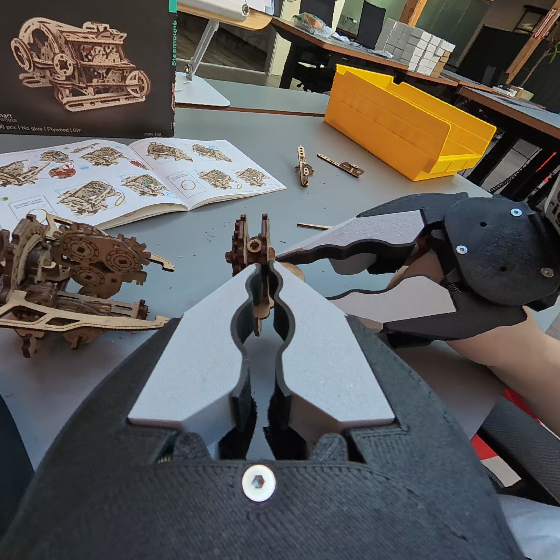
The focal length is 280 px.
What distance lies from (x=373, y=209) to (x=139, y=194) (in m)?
0.211

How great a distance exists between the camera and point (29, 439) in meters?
0.130

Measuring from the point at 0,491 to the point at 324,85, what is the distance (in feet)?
10.691

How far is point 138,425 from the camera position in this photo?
0.201ft

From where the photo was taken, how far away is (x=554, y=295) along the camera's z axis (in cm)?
15.8

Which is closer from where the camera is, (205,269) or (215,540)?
(215,540)

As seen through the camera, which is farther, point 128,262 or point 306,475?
point 128,262

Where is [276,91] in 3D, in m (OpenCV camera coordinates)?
(-0.011, -0.477, 0.726)

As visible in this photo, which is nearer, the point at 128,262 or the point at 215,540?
the point at 215,540

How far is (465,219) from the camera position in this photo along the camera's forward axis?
0.585ft

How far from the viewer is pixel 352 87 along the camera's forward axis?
57.8 centimetres

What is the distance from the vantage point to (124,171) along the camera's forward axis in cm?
28.4

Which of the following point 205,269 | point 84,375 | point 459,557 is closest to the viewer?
point 459,557

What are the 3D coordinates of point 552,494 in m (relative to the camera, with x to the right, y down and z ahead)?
(0.309, 0.245, 0.322)

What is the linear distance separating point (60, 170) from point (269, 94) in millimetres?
579

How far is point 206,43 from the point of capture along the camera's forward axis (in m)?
0.498

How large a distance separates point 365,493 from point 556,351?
25.3 cm

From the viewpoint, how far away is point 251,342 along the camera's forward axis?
20.6 cm

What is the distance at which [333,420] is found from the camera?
64 millimetres

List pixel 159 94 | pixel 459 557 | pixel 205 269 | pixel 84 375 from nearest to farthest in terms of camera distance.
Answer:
pixel 459 557
pixel 84 375
pixel 205 269
pixel 159 94

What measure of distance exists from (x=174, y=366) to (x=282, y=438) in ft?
0.394

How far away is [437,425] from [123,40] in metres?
0.411

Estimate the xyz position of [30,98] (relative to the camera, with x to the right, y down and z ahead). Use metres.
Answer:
(-0.258, -0.186, 0.282)
